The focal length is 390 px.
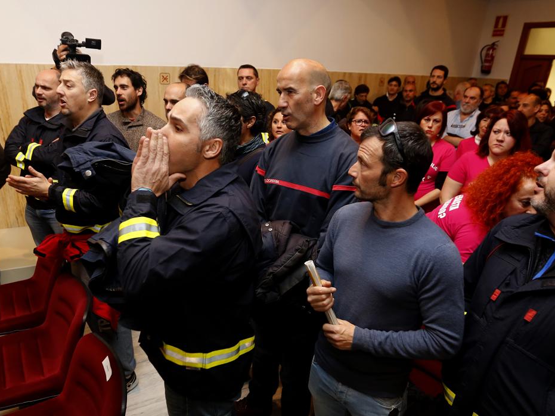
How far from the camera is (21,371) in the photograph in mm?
1931

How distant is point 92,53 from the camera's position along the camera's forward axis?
4384 millimetres

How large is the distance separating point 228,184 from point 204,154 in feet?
0.46

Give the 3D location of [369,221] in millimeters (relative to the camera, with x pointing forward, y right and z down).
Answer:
(1461, 337, 50)

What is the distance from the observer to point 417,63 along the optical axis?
8.13 metres

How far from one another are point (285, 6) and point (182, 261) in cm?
563

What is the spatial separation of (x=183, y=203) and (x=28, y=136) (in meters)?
2.27

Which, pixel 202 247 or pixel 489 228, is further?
pixel 489 228

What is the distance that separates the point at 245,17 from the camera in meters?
5.42

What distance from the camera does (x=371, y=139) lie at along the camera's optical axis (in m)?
1.42

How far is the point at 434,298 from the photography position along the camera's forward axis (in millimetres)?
1289

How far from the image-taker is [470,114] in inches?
193

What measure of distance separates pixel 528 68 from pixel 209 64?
7.10 m

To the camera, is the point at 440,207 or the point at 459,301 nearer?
the point at 459,301

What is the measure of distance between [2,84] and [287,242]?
399 cm

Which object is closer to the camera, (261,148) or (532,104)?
(261,148)

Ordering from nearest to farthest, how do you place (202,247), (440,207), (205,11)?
(202,247), (440,207), (205,11)

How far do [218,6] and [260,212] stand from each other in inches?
161

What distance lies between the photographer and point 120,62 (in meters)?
4.55

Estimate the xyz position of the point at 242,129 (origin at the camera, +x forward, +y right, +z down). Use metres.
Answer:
(2.67, -0.24, -0.54)

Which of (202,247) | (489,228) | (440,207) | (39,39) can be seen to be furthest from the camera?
(39,39)

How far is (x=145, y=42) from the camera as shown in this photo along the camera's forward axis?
4.67m

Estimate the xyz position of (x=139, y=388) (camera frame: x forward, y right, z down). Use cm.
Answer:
(257, -94, 122)
